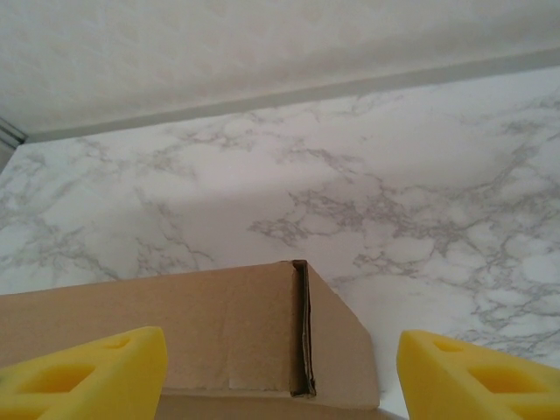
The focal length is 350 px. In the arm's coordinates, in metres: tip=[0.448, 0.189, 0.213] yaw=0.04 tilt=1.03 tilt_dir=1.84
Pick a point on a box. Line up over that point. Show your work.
Box: pixel (261, 337)
Spot straight below the gripper: (323, 366)
Offset right in the picture: about -0.019 m
Offset up in the picture: about 0.009 m
Picture right, in the arm's axes = (cos(yaw), sin(yaw)) = (cos(0.04), sin(0.04)) = (0.999, 0.040)
Picture up, in the arm's axes = (-sin(yaw), cos(yaw)) = (-0.040, 0.999)
Move = offset right * picture right + offset up * picture up = -0.019 * (0.999, 0.040) + 0.009 * (-0.040, 0.999) = (-0.019, 0.008) m
Goal = tip + move = (0.448, 0.189) + (-0.019, 0.008) = (0.429, 0.197) m
Distance to move = sqrt((-0.019)^2 + 0.008^2) = 0.021 m
Lined up to begin with (within 0.02 m)? 0.021 >= 0.02, so no
